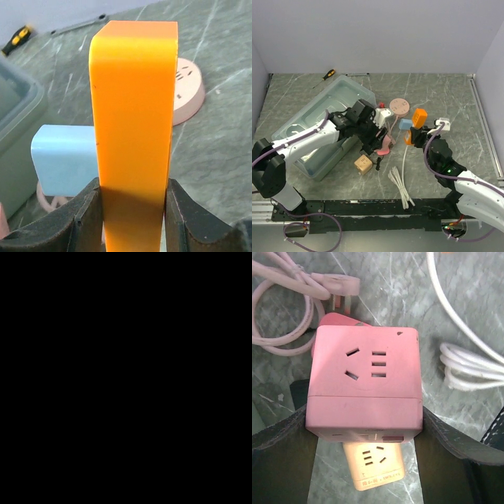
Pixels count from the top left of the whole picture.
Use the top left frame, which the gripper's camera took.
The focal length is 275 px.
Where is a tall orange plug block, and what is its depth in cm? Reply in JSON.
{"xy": [134, 120], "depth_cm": 10.5}
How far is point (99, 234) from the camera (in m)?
0.127
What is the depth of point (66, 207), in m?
0.107
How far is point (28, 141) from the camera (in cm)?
32.0
